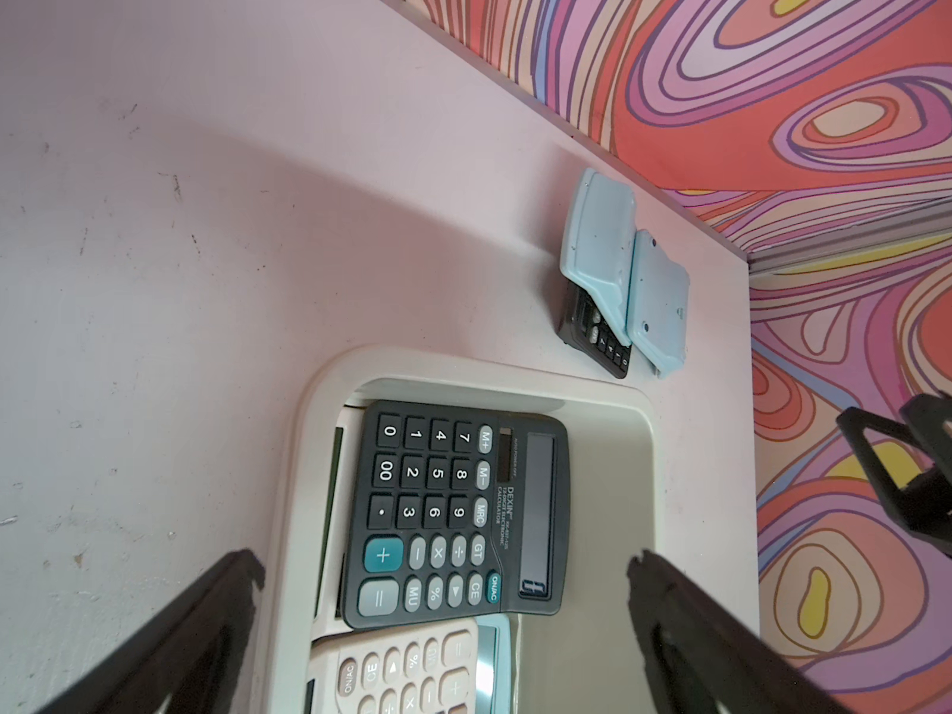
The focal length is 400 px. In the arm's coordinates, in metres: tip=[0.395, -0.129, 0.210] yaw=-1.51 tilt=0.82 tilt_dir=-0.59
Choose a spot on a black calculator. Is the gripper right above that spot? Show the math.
Black calculator: pixel (459, 516)
Going straight down, the gripper lands at: (275, 477)
Error right in the picture ≈ 0.096 m
Error up in the picture ≈ -0.022 m
Picture right, in the arm's axes = (cos(yaw), sin(yaw)) = (cos(-1.51), sin(-1.51)) = (0.061, -0.998)
Picture up, in the arm's axes = (-sin(yaw), cos(yaw)) = (0.998, 0.061)
Move = error right * picture right + error up * picture up = 0.096 * (0.061, -0.998) + (-0.022) * (0.998, 0.061) = (-0.016, -0.097) m
Target = tip + move = (0.395, -0.129) + (-0.016, -0.097) = (0.379, -0.226) m
Length of the move = sqrt((-0.016)^2 + (-0.097)^2) = 0.098 m
Lined up (within 0.02 m)? 0.098 >= 0.02, so no
